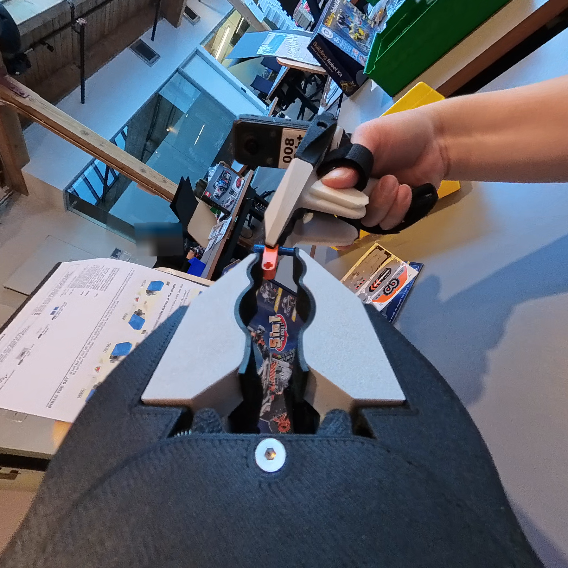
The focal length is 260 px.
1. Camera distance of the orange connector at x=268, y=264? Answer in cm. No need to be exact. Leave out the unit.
14
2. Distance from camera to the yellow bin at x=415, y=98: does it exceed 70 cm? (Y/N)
N
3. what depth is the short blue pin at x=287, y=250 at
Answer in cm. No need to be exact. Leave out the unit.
15
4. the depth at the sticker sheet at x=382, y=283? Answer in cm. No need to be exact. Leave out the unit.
45
